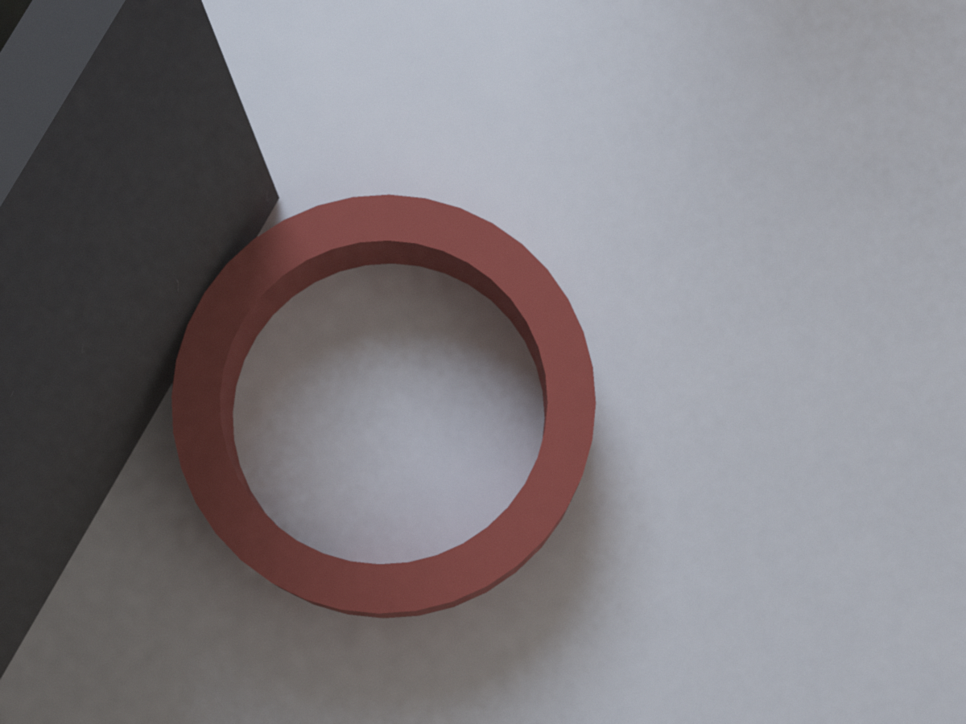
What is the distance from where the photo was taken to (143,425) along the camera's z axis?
1.529 feet

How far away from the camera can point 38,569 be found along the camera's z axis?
0.440m

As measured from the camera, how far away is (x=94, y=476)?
446 mm

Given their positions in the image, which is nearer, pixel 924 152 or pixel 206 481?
pixel 206 481

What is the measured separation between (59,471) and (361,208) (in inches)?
3.75

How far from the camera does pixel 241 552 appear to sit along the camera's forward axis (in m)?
0.440

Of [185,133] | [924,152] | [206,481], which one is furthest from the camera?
[924,152]

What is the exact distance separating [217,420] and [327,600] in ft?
0.160

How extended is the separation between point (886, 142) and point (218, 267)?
0.169 metres

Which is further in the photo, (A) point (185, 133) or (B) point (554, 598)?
(B) point (554, 598)

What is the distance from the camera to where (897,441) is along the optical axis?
46.9 cm

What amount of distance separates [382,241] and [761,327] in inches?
3.80

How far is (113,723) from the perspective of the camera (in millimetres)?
457

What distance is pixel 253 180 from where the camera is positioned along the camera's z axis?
44.7 cm

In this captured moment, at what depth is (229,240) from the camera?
45.5cm

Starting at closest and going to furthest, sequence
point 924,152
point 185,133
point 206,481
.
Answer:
point 185,133 → point 206,481 → point 924,152

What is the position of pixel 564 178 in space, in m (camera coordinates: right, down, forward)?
(0.020, -0.046, 0.481)

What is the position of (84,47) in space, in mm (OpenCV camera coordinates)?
(-64, -50, 309)

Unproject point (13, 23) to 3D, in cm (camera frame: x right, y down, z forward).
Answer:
(-9.3, -6.7, 38.1)

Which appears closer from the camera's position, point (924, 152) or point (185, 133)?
point (185, 133)

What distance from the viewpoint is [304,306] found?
47.5cm

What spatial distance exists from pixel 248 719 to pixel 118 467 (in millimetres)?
68

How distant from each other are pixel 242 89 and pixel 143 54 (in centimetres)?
15.4
